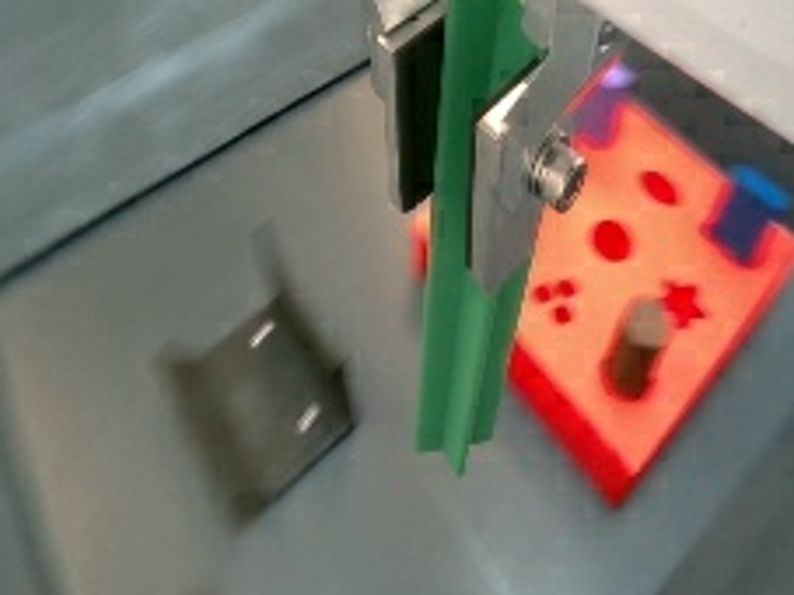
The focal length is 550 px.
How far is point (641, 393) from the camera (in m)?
0.38
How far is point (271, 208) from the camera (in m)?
0.53
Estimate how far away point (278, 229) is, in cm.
52.3
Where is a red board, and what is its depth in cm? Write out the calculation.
Pixel: (645, 208)
Opposite edges: (536, 409), (715, 171)
Size in pixels = √((715 − 536)² + (409 − 171)²) = 298 px
Real size ≈ 23.5 cm
Distance from the camera = focal length × real size ÷ size in pixels = 550 × 23.5 ÷ 298 = 43.4 cm
